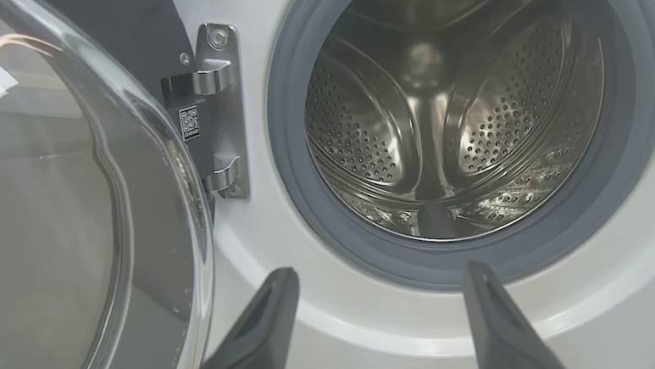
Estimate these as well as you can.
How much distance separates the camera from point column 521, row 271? 15.7 inches.
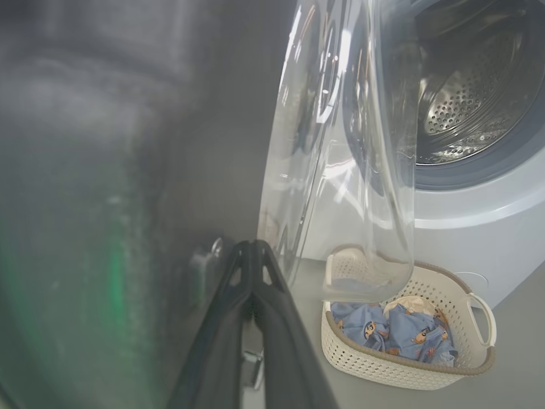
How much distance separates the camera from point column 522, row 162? 18.2 inches.
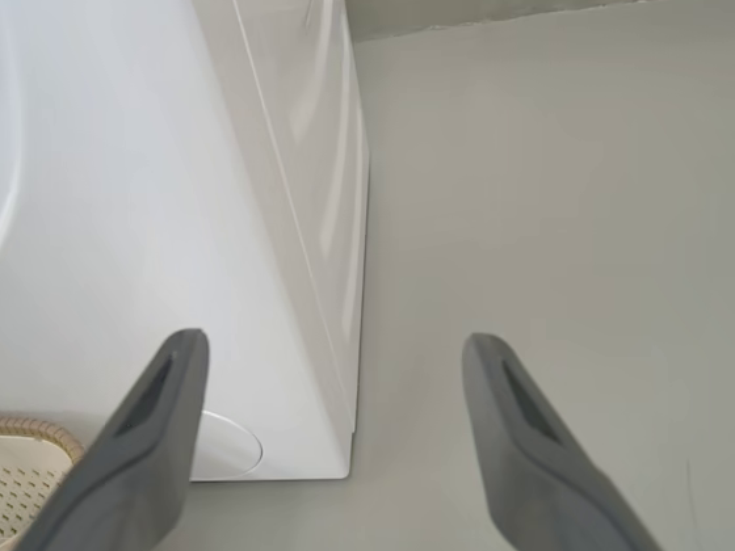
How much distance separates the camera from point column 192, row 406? 3.7 inches.
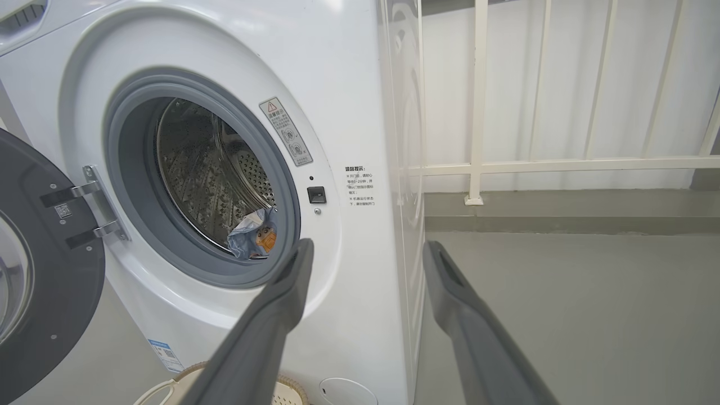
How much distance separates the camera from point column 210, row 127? 25.8 inches.
